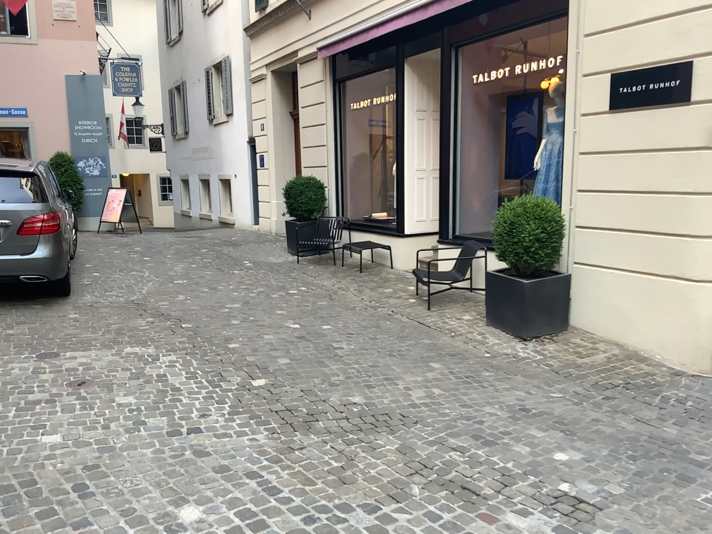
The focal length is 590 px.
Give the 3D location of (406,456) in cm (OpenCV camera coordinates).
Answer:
(32, 107, 335)

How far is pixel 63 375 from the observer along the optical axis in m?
4.30

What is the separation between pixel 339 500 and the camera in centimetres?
280

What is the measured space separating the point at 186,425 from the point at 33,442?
2.66ft

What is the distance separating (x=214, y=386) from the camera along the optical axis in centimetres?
427

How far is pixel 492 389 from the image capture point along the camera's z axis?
4.66m

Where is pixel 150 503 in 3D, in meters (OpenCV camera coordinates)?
(-0.90, 1.06, 2.68)

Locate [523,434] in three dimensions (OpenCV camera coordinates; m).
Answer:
(1.11, 1.07, 3.81)

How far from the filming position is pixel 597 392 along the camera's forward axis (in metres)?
4.82

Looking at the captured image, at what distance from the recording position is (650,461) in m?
3.53

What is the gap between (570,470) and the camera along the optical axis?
10.9 feet

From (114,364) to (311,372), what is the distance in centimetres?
153

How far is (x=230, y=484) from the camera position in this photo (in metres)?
2.89

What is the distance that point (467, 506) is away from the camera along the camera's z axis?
285cm
